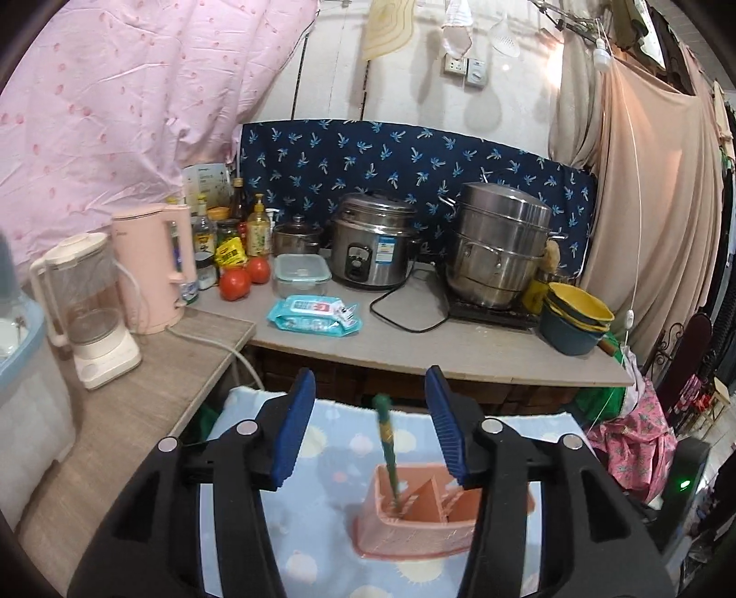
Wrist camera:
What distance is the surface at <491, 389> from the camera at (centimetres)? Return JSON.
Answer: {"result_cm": 71.8}
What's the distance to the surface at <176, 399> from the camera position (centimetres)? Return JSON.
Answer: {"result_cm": 33.7}
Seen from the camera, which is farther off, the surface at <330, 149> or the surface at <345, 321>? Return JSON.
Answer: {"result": "surface at <330, 149>"}
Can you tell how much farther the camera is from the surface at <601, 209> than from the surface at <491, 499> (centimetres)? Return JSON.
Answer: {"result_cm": 72.9}
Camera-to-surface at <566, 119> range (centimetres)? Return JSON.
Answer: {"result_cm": 78.7}
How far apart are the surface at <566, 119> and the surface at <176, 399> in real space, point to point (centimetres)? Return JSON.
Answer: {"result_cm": 150.5}
